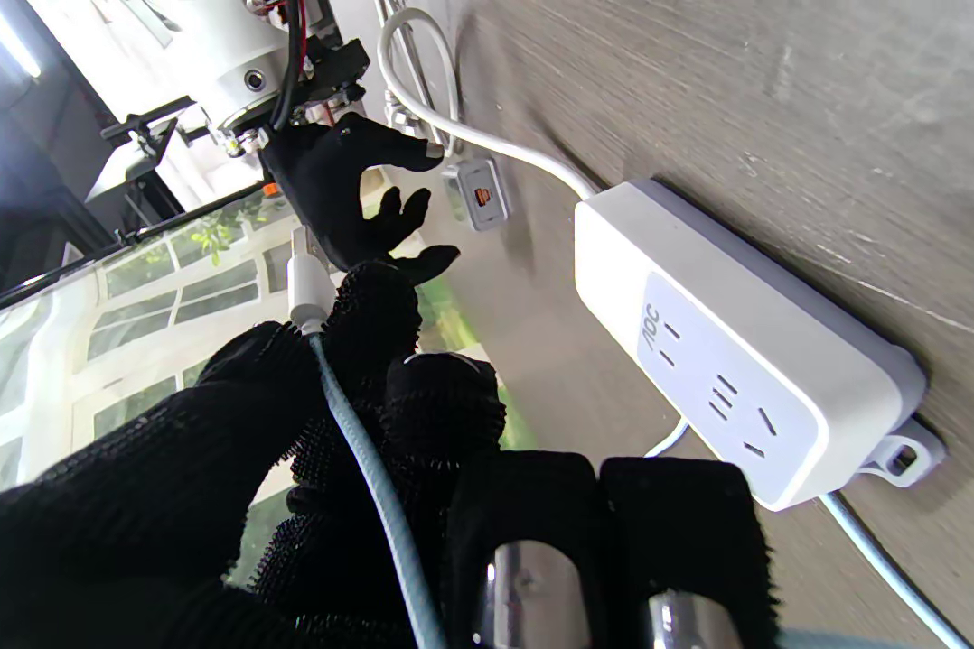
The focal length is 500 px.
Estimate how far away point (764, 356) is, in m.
0.12
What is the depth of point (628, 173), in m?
0.19
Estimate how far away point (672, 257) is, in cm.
14.3
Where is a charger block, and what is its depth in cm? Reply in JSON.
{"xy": [790, 385], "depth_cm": 11.1}
